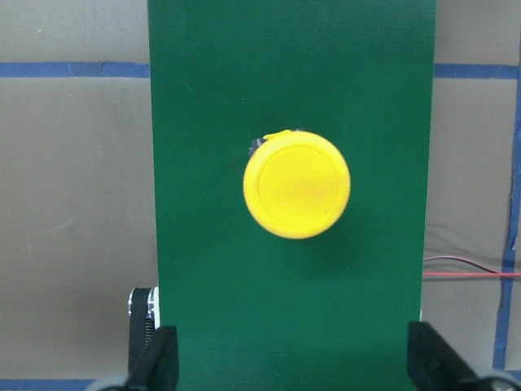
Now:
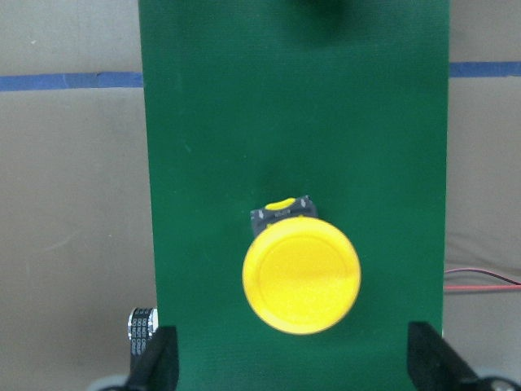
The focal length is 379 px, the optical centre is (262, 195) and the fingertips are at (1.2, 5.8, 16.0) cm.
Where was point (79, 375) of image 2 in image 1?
[78, 352]
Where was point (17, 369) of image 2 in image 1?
[17, 346]
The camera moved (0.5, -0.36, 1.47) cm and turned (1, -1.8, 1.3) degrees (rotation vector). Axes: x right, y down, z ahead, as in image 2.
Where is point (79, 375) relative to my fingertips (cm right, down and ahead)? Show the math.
Same point in image 1: (78, 352)
Lens distortion: small
Without the rotation = (78, 352) rotated by (-1, 1.8, -1.3) degrees = (95, 361)
Disparity in x = 95 - 79 = 16 px
Pixels from centre = 95 - 262 = -167 px
Depth = (focal length * move right - pixels from centre * move ahead) / disparity = (379 * 0.5 - (-167) * 1.47) / 16 = (189.5 - (-245.49)) / 16 = 434.99 / 16 = 27.2 cm
Right of the camera = (x - centre x) * depth / focal length = (79 - 262) * 27.2 / 379 = -13.1 cm
Down from the camera = (y - centre y) * depth / focal length = (375 - 195) * 27.2 / 379 = 12.9 cm
From the fingertips = (right, down, depth) - fingertips = (-13.1, 12.9, 27.2) - (1.2, 5.8, 16.0) = (-14.3, 7.1, 11.2) cm
Between the fingers? no
